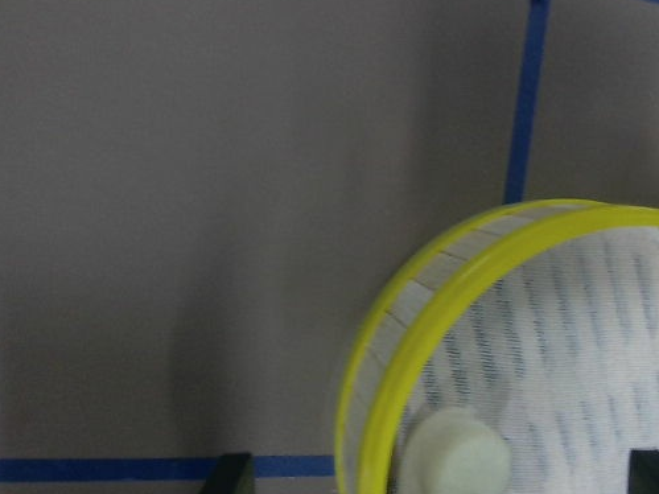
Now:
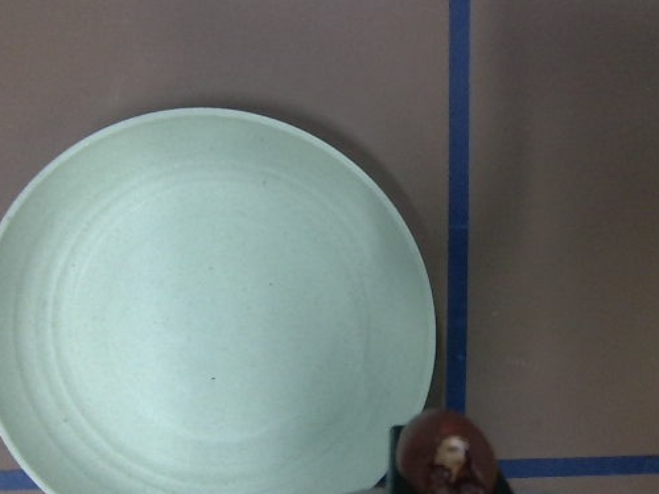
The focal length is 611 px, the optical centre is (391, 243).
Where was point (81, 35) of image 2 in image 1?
out of view
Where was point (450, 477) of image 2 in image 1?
moved
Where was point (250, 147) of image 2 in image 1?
out of view
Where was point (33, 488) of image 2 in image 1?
out of view
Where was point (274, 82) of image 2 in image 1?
out of view
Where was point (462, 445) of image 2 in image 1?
moved
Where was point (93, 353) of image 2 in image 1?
out of view
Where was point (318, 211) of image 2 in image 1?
out of view
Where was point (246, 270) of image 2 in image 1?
out of view
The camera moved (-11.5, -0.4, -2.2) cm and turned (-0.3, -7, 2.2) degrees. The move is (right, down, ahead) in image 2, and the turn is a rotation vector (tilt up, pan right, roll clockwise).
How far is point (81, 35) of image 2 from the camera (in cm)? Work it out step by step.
Same point in image 1: out of view, so can't triangulate
Depth by eye ≈ 28.4 cm
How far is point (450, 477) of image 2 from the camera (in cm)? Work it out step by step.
Same point in image 1: it moved, so can't triangulate
Depth by eye ≈ 13.3 cm
